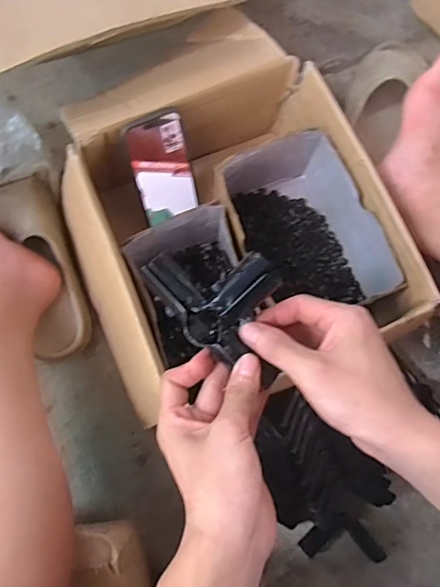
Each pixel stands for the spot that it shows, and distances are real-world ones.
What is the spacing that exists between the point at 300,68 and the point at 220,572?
1.711 ft

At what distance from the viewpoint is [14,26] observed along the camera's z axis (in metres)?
0.52

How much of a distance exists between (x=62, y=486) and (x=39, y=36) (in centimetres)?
46.5

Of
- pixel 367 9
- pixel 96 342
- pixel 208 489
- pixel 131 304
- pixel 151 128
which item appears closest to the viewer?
pixel 208 489

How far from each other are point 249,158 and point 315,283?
6.83 inches

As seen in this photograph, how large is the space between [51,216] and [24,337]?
163mm

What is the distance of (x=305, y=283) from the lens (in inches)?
24.01

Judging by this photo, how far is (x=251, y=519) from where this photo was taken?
12.18 inches

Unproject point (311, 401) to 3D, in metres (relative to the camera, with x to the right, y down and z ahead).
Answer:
(0.062, 0.073, 0.339)

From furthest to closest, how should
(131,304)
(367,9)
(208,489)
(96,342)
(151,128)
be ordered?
1. (367,9)
2. (96,342)
3. (151,128)
4. (131,304)
5. (208,489)

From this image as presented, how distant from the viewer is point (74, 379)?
1.895 ft

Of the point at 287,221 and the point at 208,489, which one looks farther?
the point at 287,221

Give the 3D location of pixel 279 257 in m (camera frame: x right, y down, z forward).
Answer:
(0.073, -0.045, 0.620)

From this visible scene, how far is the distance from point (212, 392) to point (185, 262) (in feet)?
0.82

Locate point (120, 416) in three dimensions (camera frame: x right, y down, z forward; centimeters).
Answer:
(-12.0, 14.8, 58.1)

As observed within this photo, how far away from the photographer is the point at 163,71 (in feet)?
1.93

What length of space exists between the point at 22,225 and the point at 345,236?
0.39 meters

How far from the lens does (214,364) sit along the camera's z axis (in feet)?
1.25

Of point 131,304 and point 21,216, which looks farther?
point 21,216

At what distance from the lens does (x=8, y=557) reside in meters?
0.36

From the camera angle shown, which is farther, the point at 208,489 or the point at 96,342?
the point at 96,342

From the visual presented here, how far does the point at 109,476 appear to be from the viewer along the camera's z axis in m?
0.56

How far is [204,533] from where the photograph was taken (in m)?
0.30
